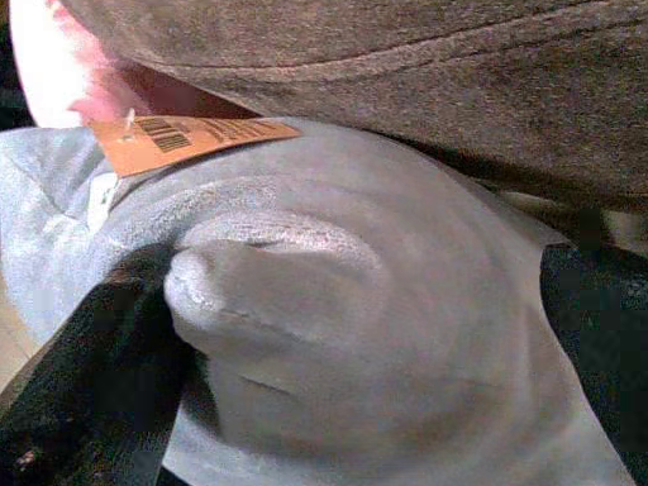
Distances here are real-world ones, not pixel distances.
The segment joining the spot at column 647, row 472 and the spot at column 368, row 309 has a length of 4.6 centimeters.
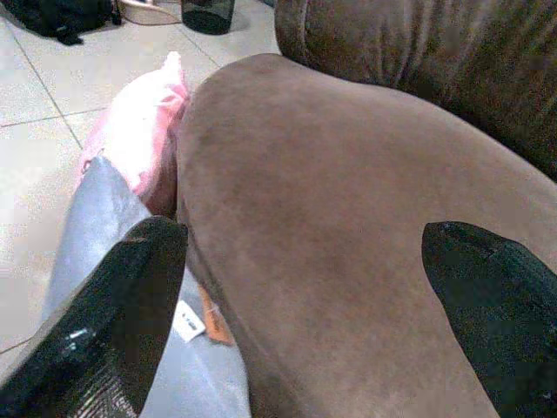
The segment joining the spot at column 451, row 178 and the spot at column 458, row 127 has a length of 18.4 centimeters.
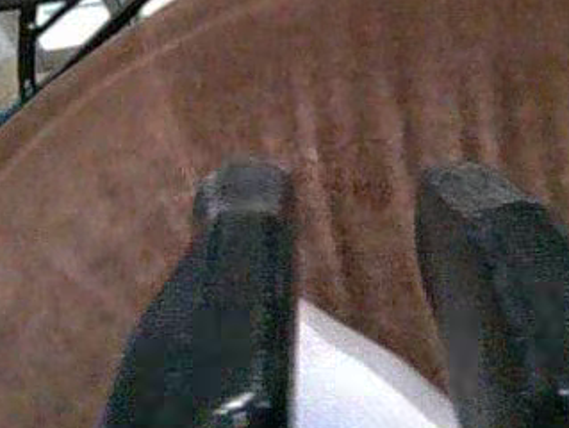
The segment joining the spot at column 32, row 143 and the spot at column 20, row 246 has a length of 8.0 centimeters.
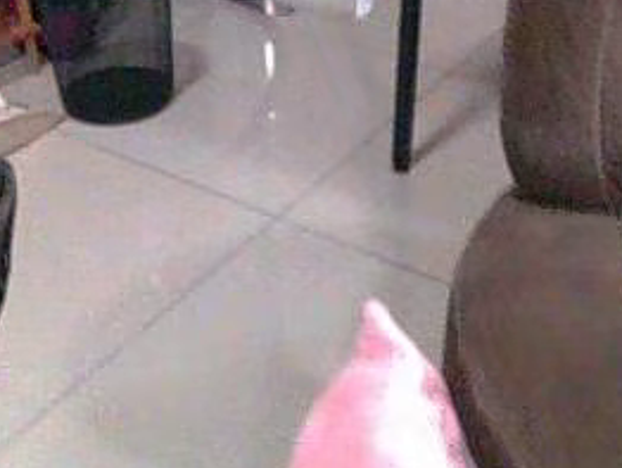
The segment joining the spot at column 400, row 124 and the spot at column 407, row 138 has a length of 2.7 centimeters.
